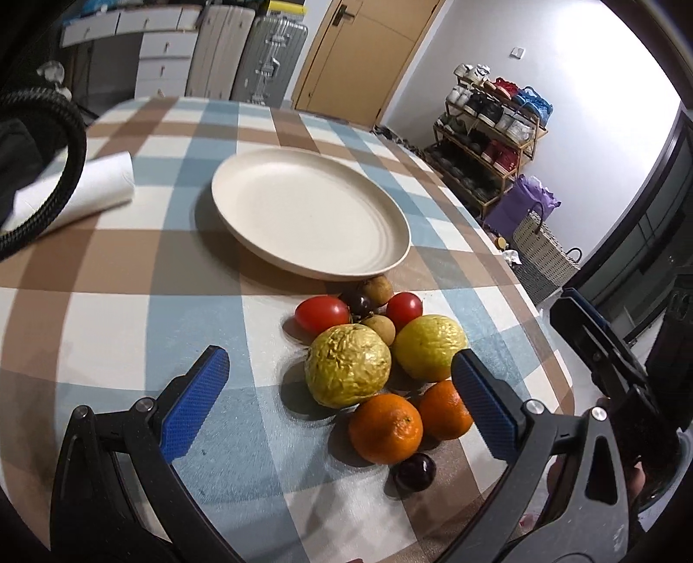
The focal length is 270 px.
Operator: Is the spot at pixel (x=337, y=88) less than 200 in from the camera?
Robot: Yes
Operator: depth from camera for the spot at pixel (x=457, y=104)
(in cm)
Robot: 159.1 cm
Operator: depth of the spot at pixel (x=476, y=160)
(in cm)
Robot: 173.4 cm
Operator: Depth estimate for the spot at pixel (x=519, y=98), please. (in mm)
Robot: 1173 mm
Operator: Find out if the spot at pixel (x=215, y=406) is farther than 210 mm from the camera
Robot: No
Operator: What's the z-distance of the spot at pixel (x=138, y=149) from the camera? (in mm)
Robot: 241 mm
